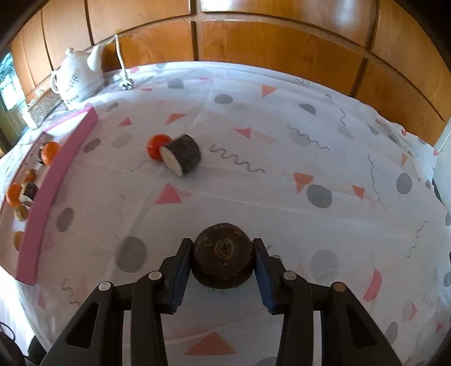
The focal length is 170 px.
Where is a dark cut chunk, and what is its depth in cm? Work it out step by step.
Position in the image: (183, 156)
Opposite edges: (171, 140), (192, 170)
Size in pixels = sqrt((192 - 171)**2 + (170 - 140)**2) = 37 px
Real size ~ 3.5 cm
Distance = focal length * real size / size in pixels = 170 * 3.5 / 37 = 16.1 cm
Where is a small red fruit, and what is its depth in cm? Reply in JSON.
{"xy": [156, 145], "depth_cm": 16.6}
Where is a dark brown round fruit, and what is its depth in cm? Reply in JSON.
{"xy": [223, 262], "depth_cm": 9.8}
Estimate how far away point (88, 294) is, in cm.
9.9
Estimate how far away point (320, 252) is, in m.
0.13
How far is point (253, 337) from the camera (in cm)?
9.2
